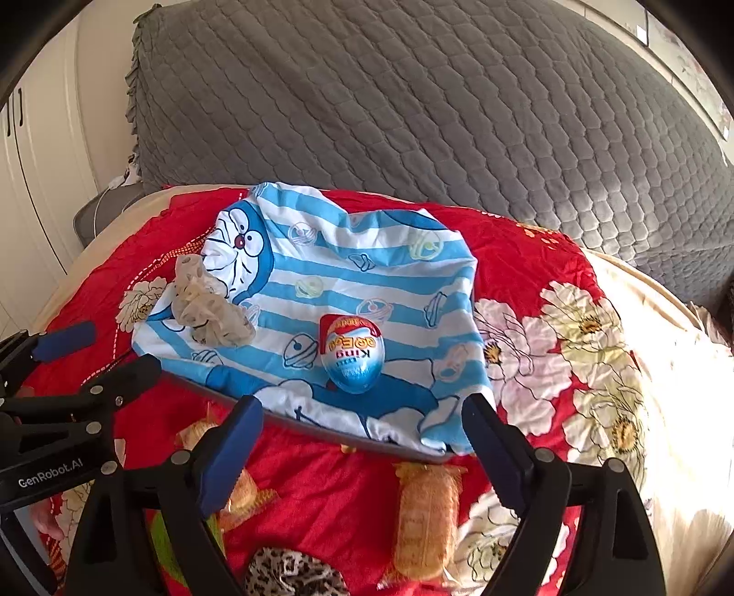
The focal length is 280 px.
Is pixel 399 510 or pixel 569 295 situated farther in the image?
pixel 569 295

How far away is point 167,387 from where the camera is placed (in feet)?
0.66

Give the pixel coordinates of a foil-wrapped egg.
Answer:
[351,353]

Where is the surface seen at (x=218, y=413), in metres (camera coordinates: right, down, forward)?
(-0.120, 0.078, 0.190)

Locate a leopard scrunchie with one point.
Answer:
[294,573]

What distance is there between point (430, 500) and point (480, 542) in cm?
6.7

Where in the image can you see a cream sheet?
(665, 367)

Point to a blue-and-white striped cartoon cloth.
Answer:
[367,275]

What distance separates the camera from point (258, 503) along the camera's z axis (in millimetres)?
155

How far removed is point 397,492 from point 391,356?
0.11 meters

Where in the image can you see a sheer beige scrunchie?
(211, 307)

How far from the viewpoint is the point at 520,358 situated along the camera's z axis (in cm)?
21.6

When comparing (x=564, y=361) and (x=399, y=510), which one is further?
(x=564, y=361)

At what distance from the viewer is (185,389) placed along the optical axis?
19.8 centimetres

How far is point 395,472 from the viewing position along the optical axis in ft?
0.57

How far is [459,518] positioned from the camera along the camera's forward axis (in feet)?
0.49

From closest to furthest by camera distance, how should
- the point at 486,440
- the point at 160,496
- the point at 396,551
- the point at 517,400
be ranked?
the point at 160,496, the point at 486,440, the point at 396,551, the point at 517,400

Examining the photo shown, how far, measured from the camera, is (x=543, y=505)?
0.160 feet

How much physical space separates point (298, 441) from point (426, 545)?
4.62 inches

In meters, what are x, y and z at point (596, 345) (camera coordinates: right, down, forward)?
(0.233, 0.030, 0.215)

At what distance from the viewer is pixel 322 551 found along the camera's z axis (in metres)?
0.14

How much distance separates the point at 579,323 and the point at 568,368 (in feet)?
0.18
